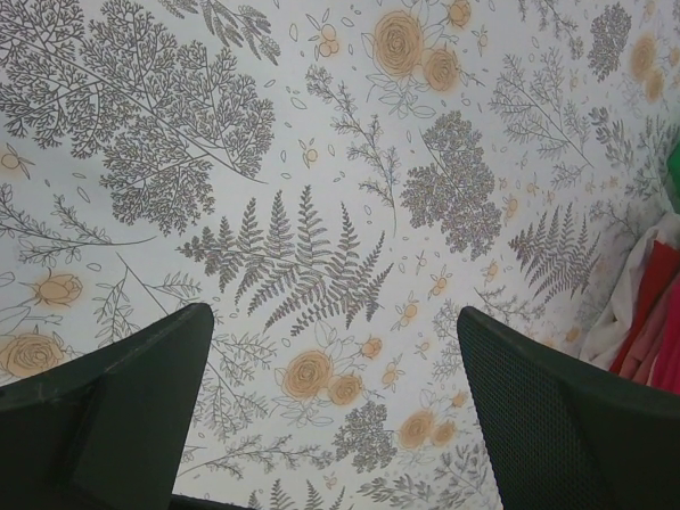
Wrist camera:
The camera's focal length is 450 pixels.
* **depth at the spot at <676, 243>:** 0.51 metres.
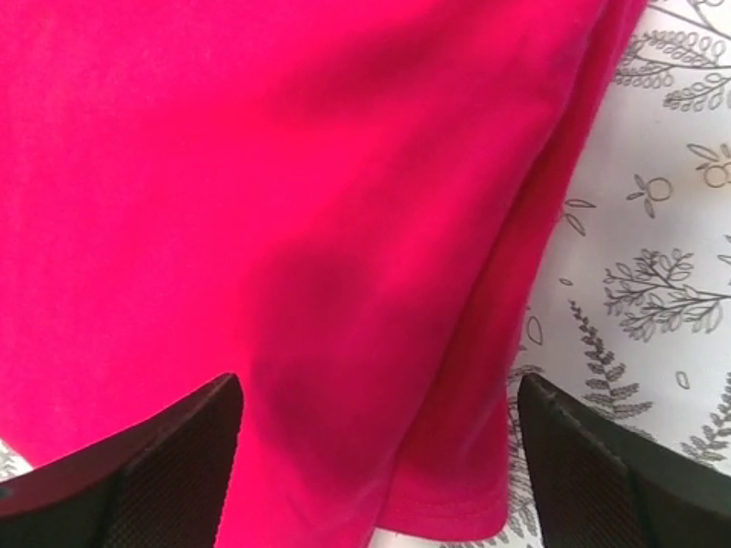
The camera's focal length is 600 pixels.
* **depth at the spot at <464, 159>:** 0.15 metres.
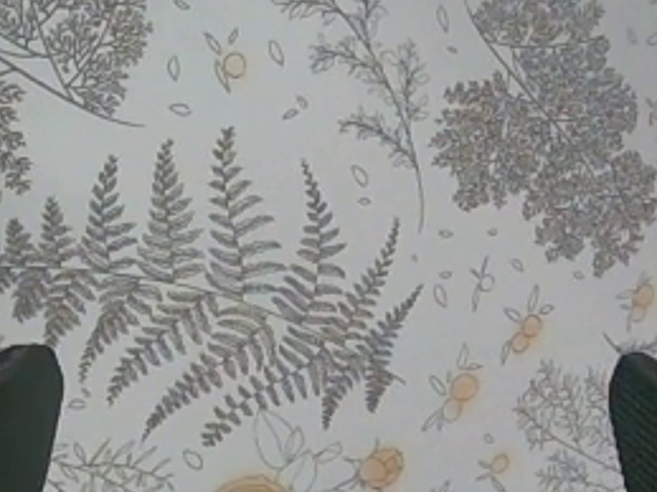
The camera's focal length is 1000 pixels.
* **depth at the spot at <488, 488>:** 0.40 metres.
